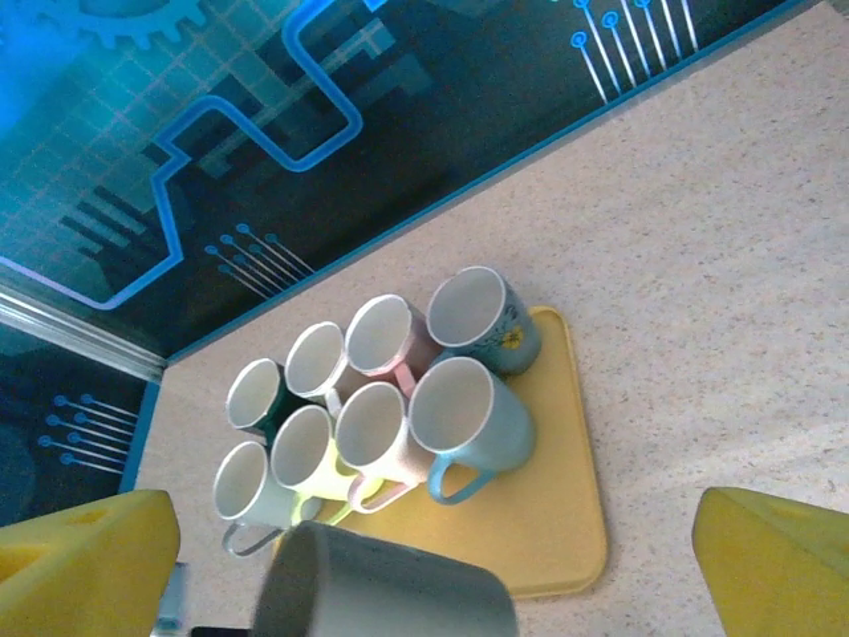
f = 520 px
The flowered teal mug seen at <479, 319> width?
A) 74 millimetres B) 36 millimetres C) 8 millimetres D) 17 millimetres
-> A) 74 millimetres
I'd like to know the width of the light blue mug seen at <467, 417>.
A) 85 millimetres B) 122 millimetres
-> A) 85 millimetres
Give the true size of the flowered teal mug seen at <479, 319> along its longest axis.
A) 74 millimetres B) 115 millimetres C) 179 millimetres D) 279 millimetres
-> B) 115 millimetres
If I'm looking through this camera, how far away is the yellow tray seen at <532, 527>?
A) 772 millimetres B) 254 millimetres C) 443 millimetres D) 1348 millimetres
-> C) 443 millimetres
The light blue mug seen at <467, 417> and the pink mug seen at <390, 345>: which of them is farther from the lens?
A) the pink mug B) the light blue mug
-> A) the pink mug
